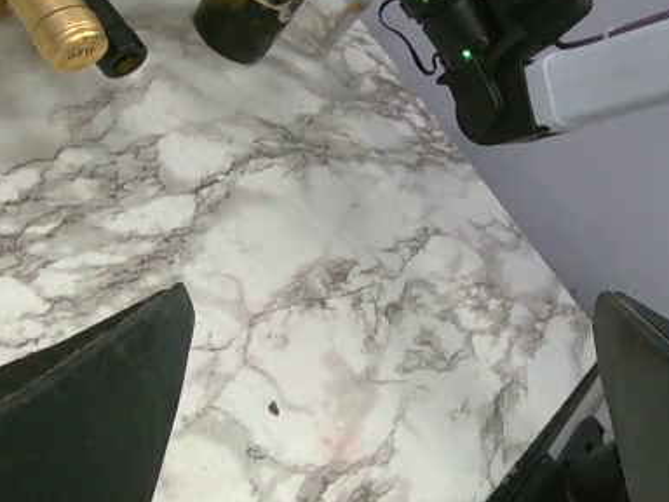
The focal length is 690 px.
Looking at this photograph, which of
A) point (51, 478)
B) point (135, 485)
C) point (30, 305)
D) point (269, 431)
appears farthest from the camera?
point (269, 431)

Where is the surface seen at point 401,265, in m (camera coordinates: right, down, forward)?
(0.060, 0.013, 0.608)

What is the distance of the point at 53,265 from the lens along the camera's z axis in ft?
1.34

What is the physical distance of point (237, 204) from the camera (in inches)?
20.81

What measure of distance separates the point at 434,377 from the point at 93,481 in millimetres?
456

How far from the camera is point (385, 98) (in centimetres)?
78.0

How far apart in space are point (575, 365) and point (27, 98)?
548 mm

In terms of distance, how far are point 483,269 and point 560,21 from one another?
0.941 feet

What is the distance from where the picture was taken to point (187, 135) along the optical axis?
540mm

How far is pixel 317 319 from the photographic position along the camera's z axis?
1.663ft

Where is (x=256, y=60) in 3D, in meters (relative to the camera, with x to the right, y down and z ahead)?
(-0.072, -0.180, 0.650)

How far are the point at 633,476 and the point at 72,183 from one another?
40.3 centimetres

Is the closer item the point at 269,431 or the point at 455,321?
the point at 269,431

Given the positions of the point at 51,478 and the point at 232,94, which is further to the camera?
the point at 232,94

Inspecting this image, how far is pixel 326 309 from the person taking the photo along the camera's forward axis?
51.9 centimetres

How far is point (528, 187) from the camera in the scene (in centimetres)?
82.5

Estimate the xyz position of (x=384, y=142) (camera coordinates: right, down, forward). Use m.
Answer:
(0.053, -0.115, 0.717)

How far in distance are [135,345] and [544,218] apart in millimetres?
760

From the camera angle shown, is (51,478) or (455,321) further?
(455,321)

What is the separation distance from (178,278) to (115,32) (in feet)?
0.51

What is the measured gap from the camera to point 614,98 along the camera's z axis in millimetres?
451

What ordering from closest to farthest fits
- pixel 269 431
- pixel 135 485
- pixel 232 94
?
pixel 135 485 < pixel 269 431 < pixel 232 94

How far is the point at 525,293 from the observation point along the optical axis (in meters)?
0.71
